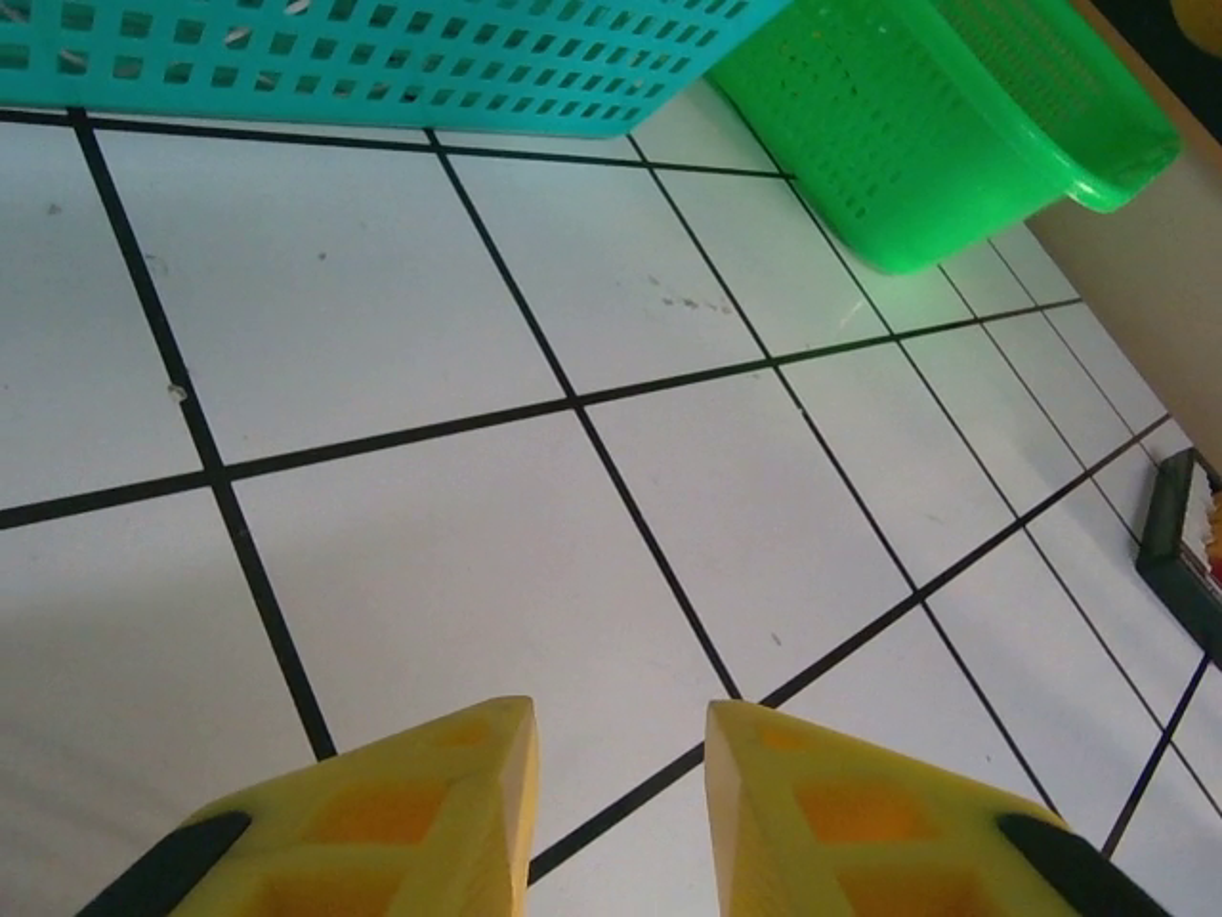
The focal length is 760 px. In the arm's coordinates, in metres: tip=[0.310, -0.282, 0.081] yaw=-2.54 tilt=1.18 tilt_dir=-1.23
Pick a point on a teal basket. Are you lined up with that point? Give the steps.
Teal basket: at (583, 67)
Where the gripper would land if it went straight down: (417, 835)
Error right in the picture ~ 0.002 m
Error up in the picture ~ 0.219 m
Picture right, in the arm's axes = (cos(yaw), sin(yaw)) = (cos(-2.54), sin(-2.54)) = (-0.824, -0.566)
Picture up, in the arm's axes = (-sin(yaw), cos(yaw)) = (0.566, -0.824)
Move = error right * picture right + error up * picture up = 0.002 * (-0.824, -0.566) + 0.219 * (0.566, -0.824) = (0.122, -0.182) m
New position = tip + move = (0.310, -0.282) + (0.122, -0.182) = (0.432, -0.464) m
Length of the move = sqrt(0.122**2 + (-0.182)**2) = 0.219 m
Lined up (within 0.02 m)? 0.219 >= 0.02, so no
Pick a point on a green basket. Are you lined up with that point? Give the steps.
Green basket: at (930, 123)
Where the gripper would land if it went straight down: (417, 835)
Error right in the picture ~ 0.144 m
Error up in the picture ~ 0.265 m
Picture right, in the arm's axes = (cos(yaw), sin(yaw)) = (cos(-2.54), sin(-2.54)) = (-0.824, -0.566)
Picture up, in the arm's axes = (-sin(yaw), cos(yaw)) = (0.566, -0.824)
Move = error right * picture right + error up * picture up = 0.144 * (-0.824, -0.566) + 0.265 * (0.566, -0.824) = (0.031, -0.300) m
New position = tip + move = (0.310, -0.282) + (0.031, -0.300) = (0.341, -0.582) m
Length of the move = sqrt(0.031**2 + (-0.300)**2) = 0.302 m
Lined up (within 0.02 m)? 0.302 >= 0.02, so no
